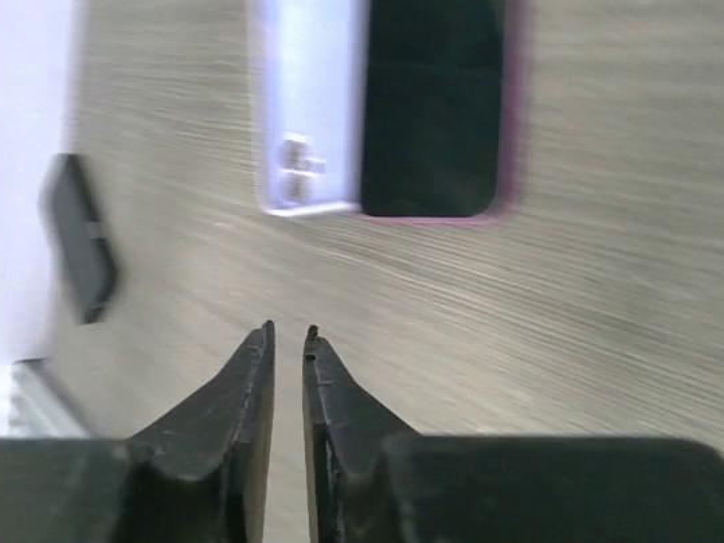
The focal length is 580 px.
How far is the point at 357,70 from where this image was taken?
31.3cm

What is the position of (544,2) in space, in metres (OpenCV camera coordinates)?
(0.074, -0.110, 0.248)

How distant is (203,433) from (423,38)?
24.2 centimetres

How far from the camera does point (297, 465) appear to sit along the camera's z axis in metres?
0.34

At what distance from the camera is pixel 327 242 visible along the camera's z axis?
329mm

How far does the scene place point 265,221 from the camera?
14.45 inches

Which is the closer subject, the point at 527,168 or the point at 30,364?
the point at 527,168

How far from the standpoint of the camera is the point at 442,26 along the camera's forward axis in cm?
27.0

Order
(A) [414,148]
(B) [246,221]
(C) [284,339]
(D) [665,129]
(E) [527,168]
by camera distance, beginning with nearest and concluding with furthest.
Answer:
(D) [665,129] → (E) [527,168] → (A) [414,148] → (C) [284,339] → (B) [246,221]

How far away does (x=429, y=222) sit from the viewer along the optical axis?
0.929 ft

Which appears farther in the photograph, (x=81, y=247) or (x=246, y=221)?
(x=81, y=247)

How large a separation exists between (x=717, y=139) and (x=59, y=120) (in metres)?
0.59

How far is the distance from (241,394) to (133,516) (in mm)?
59

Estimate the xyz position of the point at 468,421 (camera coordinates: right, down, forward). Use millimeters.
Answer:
(47, 68, 267)

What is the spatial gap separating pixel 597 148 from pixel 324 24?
0.573ft

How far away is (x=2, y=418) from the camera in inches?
24.62

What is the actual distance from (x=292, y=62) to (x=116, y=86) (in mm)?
258

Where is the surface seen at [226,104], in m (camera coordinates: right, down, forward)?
(-0.095, -0.117, 0.399)

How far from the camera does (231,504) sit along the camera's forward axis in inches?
2.75

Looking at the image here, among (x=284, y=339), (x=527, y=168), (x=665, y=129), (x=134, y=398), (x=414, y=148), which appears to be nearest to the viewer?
(x=665, y=129)

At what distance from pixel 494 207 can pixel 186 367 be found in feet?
0.91

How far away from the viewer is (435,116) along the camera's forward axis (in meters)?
0.27

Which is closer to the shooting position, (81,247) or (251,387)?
(251,387)
